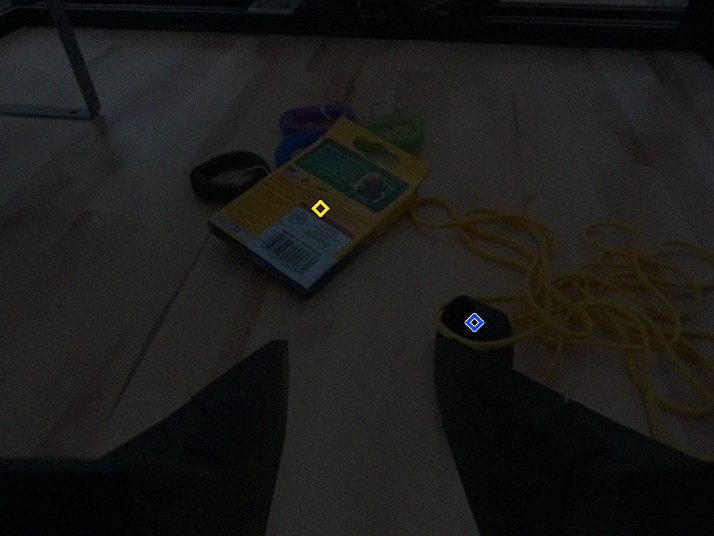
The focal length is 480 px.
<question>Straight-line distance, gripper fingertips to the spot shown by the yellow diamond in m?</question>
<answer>0.164</answer>
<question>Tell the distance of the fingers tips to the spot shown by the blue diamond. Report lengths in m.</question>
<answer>0.099</answer>
